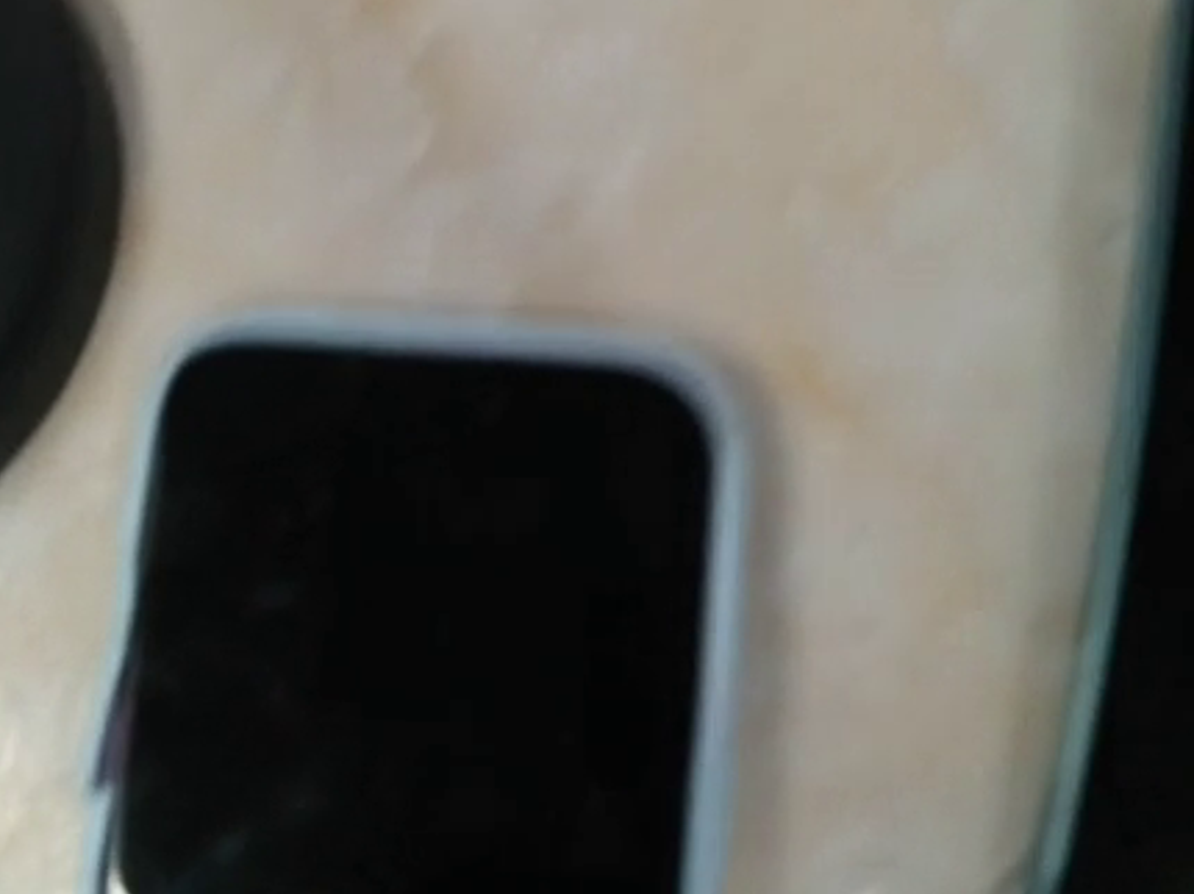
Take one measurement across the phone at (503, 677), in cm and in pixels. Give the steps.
Real span: about 7.3 cm
Opposite edges: (130, 656), (732, 690)
Span in the image = sqrt((732 - 130)^2 + (690 - 656)^2) = 603 px
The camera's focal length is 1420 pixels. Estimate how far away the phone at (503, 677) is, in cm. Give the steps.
Distance from the camera = focal length * real span / span in the image = 1420 * 7.3 / 603 = 17.2 cm
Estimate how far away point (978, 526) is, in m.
0.172
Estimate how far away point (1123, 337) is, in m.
0.175
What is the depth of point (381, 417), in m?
0.174
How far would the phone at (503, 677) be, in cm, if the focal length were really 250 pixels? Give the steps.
Distance from the camera = focal length * real span / span in the image = 250 * 7.3 / 603 = 3.0 cm
